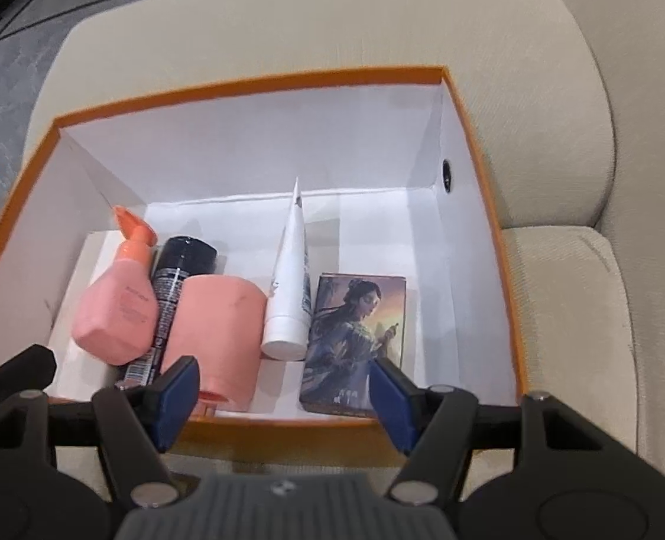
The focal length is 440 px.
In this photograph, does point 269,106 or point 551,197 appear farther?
point 551,197

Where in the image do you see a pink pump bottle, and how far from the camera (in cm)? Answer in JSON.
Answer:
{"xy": [121, 306], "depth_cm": 23.2}

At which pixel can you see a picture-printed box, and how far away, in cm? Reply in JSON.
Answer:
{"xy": [354, 336], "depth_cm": 26.3}

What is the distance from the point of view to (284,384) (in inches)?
10.29

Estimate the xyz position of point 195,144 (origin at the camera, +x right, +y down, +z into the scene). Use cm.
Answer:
(-9.9, -9.3, 30.4)

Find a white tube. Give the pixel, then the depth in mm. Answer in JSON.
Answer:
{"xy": [290, 289], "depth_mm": 262}

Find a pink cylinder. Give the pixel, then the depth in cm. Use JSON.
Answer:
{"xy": [215, 332], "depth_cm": 23.7}

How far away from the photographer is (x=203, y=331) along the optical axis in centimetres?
23.8

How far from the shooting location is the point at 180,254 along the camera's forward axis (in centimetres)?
29.3

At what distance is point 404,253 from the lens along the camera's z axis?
31.3 centimetres

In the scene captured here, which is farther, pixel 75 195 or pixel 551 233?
pixel 551 233

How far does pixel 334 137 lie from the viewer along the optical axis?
29.9 cm

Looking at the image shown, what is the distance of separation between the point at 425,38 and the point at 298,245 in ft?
0.746

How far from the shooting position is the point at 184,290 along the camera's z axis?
26.0cm

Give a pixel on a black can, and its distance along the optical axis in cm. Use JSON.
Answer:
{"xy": [181, 266], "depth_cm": 28.9}

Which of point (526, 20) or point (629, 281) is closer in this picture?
point (629, 281)

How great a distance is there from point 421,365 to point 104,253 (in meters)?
0.243

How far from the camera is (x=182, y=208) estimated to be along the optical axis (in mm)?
354

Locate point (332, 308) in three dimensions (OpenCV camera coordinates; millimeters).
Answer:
(0, 24, 273)

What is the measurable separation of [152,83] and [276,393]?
0.302 meters

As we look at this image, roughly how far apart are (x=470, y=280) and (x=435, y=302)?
5.5 cm

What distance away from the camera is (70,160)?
0.952ft
